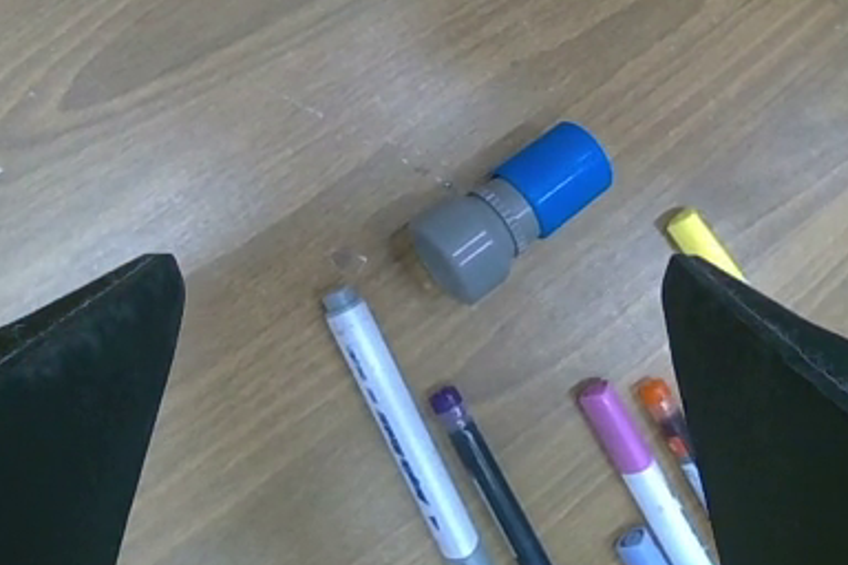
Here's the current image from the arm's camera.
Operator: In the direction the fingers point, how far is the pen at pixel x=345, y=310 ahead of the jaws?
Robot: ~0.057 meters
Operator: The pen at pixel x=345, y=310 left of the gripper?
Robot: yes
